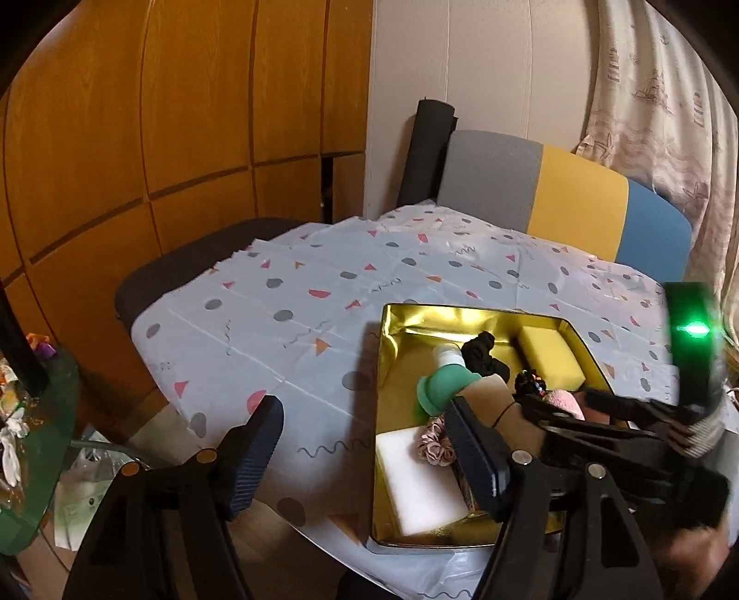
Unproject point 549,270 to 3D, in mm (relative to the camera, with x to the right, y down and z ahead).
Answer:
(461, -128, 583)

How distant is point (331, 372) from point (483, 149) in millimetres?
1040

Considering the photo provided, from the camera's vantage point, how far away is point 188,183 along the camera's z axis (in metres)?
0.627

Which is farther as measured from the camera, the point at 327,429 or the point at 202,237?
the point at 202,237

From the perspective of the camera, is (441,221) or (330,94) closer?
(441,221)

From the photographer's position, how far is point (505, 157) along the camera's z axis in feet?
2.753

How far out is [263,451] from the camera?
94mm

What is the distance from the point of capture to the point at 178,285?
482 millimetres

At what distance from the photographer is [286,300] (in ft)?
1.442

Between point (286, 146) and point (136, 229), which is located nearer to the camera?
point (136, 229)

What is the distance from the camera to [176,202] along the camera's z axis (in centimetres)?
61.5

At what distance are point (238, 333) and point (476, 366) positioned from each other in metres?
0.312

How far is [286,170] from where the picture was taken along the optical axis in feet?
3.091

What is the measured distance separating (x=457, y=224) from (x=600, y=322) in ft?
1.604

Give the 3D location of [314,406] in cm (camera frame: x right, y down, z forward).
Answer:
(-5.1, 8.8, 28.3)

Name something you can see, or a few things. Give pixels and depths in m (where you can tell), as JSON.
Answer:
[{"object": "pink satin scrunchie", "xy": [432, 443], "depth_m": 0.210}, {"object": "white foam block", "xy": [416, 485], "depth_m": 0.198}, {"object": "patterned pale tablecloth", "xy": [324, 296], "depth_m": 0.450}, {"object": "shallow gold metal tin", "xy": [386, 351]}]

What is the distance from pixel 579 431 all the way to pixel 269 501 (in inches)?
9.44

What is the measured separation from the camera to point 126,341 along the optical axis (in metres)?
0.626
